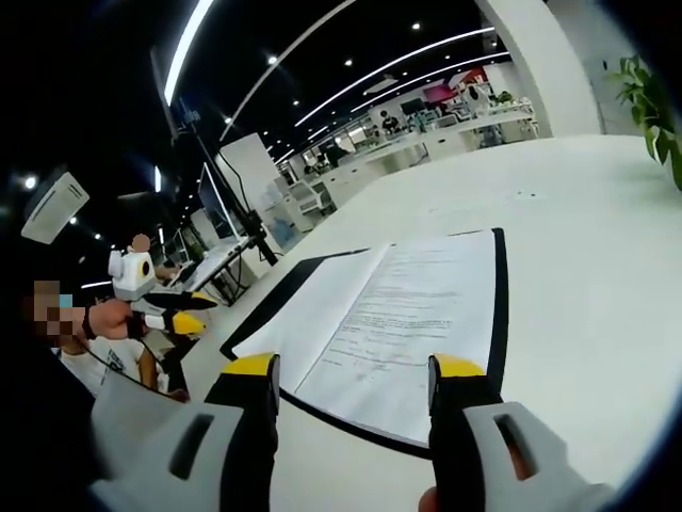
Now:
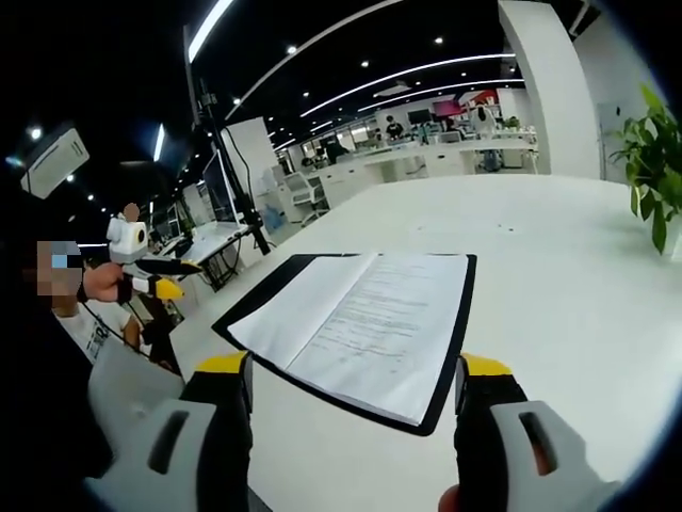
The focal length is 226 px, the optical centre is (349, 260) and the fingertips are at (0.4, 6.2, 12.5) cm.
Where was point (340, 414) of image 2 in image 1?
[362, 445]
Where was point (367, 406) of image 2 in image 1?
[393, 436]
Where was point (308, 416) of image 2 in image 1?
[324, 450]
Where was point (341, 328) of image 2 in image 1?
[355, 336]
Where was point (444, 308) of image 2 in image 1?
[478, 295]
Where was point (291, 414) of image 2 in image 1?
[304, 447]
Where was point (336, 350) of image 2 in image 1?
[351, 365]
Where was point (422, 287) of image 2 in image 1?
[446, 274]
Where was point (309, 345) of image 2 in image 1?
[320, 361]
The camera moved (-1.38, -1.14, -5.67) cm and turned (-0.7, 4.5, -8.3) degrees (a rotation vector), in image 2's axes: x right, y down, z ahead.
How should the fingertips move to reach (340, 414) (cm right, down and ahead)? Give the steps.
Same point in image 1: (362, 445)
Lens distortion: too large to triangulate
Depth ≈ 20.4 cm
Right of the camera ≈ -1.0 cm
Down from the camera ≈ 16.7 cm
Offset = (right, down, depth) − fingertips = (-1.0, 16.7, 20.4) − (0.4, 6.2, 12.5) = (-1.4, 10.5, 7.9) cm
Between the fingers? no
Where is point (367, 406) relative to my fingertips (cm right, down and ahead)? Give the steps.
Same point in image 1: (393, 436)
Lens distortion: too large to triangulate
Depth ≈ 19.5 cm
Right of the camera ≈ 1.8 cm
Down from the camera ≈ 14.9 cm
Offset = (right, down, depth) − fingertips = (1.8, 14.9, 19.5) − (0.4, 6.2, 12.5) = (1.4, 8.7, 7.0) cm
Between the fingers? no
